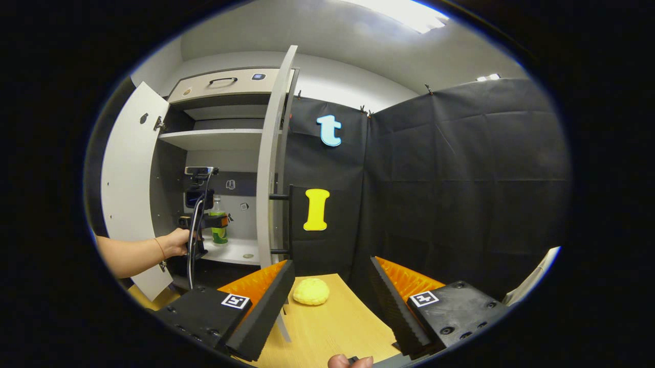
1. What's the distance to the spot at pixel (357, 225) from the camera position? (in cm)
About 119 cm
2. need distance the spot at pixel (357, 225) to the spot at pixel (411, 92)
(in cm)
About 324 cm
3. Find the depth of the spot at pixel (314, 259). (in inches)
About 42 in
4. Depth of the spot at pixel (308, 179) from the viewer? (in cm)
About 105 cm
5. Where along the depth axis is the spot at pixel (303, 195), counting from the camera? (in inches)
About 41 in
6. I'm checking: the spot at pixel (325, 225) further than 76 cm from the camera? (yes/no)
Yes
